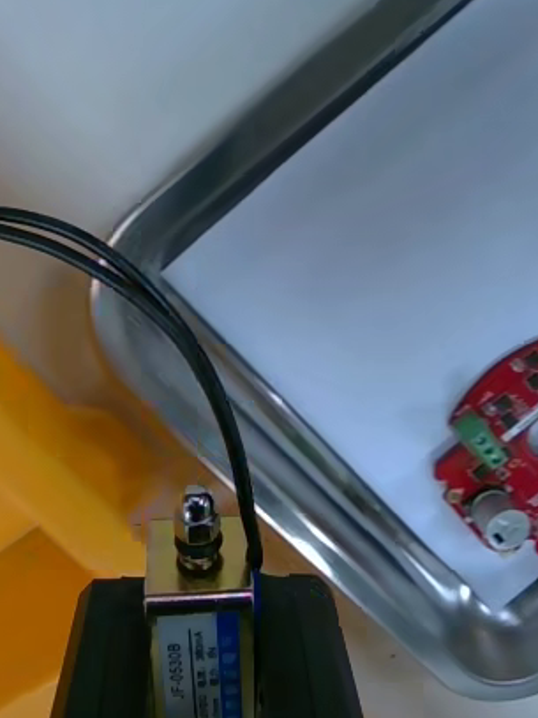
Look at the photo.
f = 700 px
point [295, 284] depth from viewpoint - 23.1 cm.
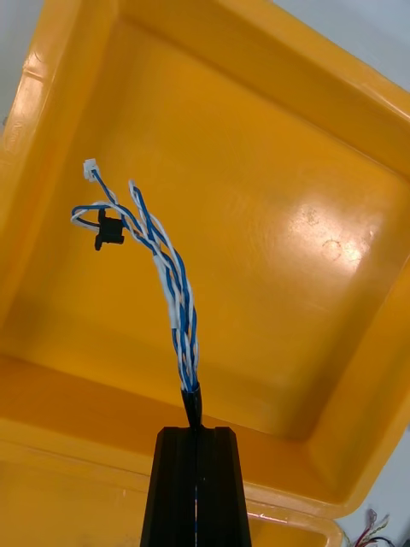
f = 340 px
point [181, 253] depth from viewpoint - 27.2 cm.
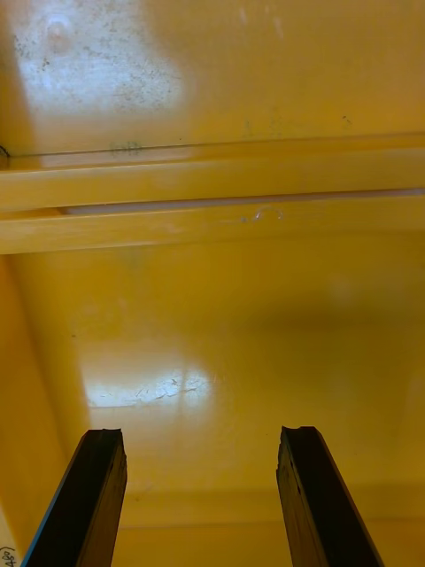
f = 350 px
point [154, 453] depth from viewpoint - 27.0 cm.
